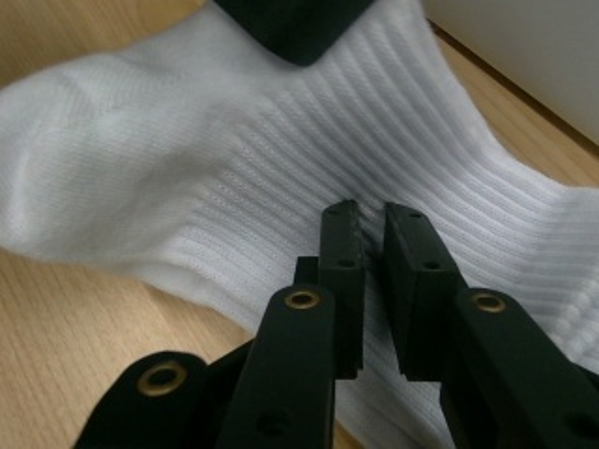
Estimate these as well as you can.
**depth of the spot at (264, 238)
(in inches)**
I'd say 4.1 inches.

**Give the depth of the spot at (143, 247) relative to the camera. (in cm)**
I'd say 10.2 centimetres.

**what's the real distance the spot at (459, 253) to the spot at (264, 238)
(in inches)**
Roughly 1.9 inches.

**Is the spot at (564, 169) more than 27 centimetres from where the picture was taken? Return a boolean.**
False

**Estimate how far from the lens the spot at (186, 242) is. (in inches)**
I'd estimate 4.1 inches.

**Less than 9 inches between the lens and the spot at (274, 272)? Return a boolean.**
True

